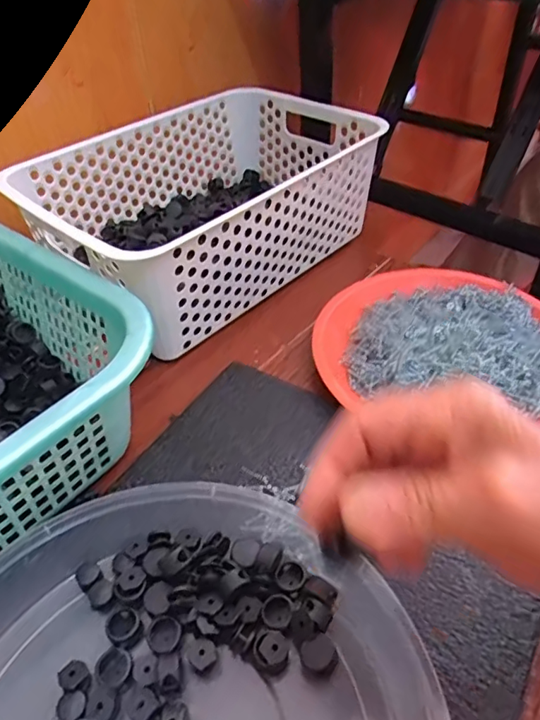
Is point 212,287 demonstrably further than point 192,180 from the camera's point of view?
No

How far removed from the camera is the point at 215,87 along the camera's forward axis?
63.9 cm

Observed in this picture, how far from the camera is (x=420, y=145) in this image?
116.2 centimetres

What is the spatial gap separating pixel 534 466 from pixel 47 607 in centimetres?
26.3

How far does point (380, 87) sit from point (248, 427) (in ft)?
2.150

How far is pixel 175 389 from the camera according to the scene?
42.1 centimetres

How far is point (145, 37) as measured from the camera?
55.6cm

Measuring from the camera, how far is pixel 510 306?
1.364ft

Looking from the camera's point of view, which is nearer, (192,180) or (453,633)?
(453,633)

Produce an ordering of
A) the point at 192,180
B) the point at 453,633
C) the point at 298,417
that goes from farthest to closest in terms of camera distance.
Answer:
the point at 192,180
the point at 298,417
the point at 453,633

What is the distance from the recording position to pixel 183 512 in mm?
314

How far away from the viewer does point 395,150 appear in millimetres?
1236

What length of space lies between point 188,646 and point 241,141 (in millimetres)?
508

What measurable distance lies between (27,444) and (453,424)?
19.4cm

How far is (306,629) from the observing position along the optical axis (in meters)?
0.266

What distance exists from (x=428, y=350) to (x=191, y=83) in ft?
1.439

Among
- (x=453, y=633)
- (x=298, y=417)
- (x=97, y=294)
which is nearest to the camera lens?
(x=453, y=633)

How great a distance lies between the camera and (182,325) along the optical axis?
414 mm

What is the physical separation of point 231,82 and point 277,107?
126mm

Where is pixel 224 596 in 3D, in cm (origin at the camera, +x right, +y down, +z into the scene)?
(-2.3, 12.1, 28.0)

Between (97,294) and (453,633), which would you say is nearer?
(453,633)

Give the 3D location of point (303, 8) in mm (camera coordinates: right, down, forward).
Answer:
(44, -460, 694)

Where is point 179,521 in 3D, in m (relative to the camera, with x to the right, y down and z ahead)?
(-0.052, 0.092, 0.313)
